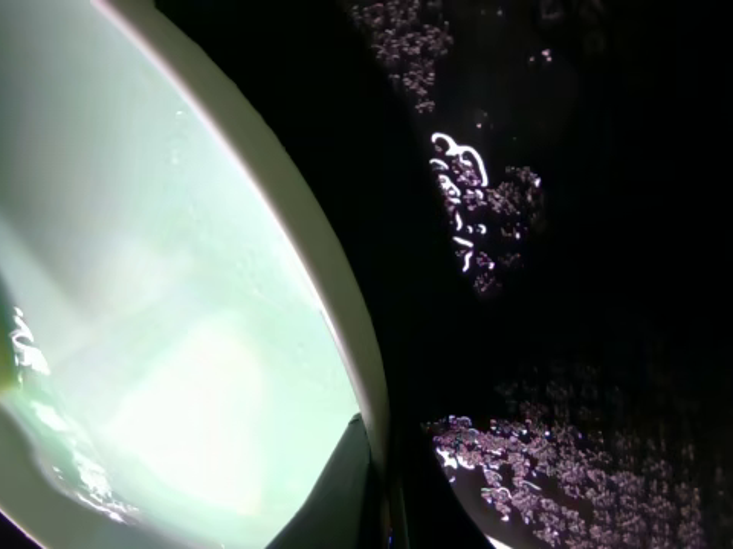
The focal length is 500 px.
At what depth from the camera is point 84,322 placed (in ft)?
0.417

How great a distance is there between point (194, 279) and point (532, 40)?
7.7 centimetres

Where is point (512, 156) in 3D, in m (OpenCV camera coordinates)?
(0.024, -0.019, 0.079)

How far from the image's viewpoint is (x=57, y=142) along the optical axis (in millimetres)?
105

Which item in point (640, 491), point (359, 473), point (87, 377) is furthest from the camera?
point (87, 377)

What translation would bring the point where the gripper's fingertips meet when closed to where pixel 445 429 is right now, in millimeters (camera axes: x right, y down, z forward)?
(15, 0, 14)

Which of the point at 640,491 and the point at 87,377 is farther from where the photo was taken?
the point at 87,377

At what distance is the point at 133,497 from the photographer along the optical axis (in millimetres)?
146

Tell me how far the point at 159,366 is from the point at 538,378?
8.7 cm

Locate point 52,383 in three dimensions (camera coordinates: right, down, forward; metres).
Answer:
(-0.091, 0.032, 0.145)

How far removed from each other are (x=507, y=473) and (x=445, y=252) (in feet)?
0.175

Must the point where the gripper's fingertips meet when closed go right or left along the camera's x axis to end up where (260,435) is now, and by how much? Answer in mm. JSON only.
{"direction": "left", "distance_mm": 26}

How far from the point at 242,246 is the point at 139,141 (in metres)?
0.028

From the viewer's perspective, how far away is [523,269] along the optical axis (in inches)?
3.40

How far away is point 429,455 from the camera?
0.075m

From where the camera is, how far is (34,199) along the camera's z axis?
0.116 m

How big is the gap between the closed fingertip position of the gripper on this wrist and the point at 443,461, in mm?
25

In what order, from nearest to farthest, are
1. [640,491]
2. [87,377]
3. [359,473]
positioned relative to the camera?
[359,473], [640,491], [87,377]

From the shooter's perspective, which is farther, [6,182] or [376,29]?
[6,182]

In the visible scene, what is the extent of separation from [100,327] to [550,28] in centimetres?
11.9

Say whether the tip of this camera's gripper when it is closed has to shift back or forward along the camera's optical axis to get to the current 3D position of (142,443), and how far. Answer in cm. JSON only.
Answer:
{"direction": "forward", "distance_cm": 4.1}

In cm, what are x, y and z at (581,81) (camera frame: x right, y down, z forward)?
(3.1, -2.8, 7.1)

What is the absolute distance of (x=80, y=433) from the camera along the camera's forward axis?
14.7cm

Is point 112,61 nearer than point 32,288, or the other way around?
point 112,61

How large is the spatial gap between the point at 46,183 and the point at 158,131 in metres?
0.039

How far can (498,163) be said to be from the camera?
0.264 feet

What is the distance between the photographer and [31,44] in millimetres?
97
